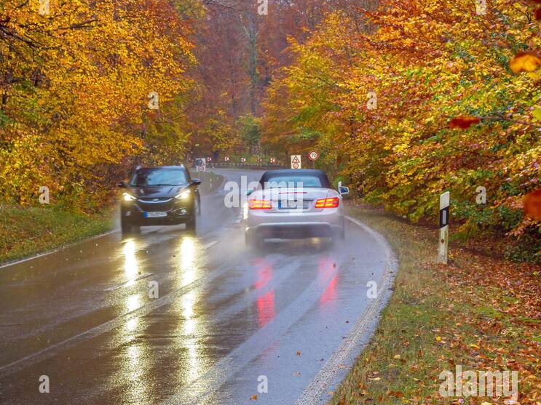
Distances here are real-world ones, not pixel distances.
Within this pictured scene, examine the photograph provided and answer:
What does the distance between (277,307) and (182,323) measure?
150 centimetres

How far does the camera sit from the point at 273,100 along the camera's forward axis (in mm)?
49709

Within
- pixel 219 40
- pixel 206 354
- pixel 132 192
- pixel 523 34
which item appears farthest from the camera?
pixel 219 40

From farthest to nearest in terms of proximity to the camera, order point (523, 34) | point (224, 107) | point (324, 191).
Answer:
point (224, 107), point (324, 191), point (523, 34)

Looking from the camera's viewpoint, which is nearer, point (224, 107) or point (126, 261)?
point (126, 261)

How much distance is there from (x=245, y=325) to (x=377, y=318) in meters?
1.73

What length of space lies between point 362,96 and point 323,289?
6.65m

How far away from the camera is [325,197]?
16.1m

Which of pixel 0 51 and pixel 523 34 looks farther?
pixel 0 51

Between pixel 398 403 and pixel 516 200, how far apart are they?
218 inches

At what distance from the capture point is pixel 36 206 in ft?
71.2

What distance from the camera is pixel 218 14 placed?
5279 centimetres

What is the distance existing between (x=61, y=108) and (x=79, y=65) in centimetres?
153

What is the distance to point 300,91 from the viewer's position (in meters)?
35.1

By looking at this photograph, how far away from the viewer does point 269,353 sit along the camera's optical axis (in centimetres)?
756

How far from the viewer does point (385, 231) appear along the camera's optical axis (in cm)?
2056

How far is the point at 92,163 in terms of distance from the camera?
22902 millimetres

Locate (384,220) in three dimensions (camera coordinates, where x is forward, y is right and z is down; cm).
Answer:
(2486, 411, 66)

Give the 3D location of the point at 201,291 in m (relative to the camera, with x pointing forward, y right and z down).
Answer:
(11.30, -1.14, 1.48)

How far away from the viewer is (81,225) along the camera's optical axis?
2222 cm

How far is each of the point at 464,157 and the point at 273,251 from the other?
486 cm

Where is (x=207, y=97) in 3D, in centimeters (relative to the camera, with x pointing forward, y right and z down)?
(5894, -532, -887)

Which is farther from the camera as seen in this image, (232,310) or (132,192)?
(132,192)
